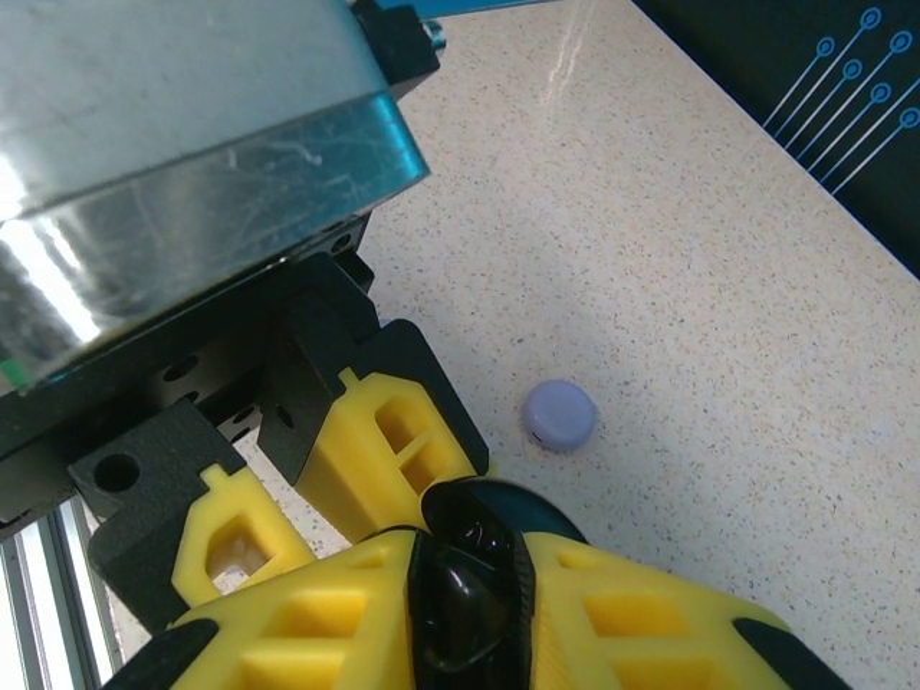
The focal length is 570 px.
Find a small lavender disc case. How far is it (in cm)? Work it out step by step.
Location: (558, 414)
Edge pixels: (531, 389), (585, 443)
Span in the image = √((585 − 531)² + (443 − 389)²) = 76 px
Real span ≈ 5.0 cm
Distance from the camera = focal length × real span / span in the image = 570 × 5.0 / 76 = 37.5 cm
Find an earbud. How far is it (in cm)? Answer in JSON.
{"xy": [467, 582], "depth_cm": 8.2}
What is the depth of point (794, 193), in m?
0.572
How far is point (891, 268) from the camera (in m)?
0.540
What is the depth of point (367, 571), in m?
0.075
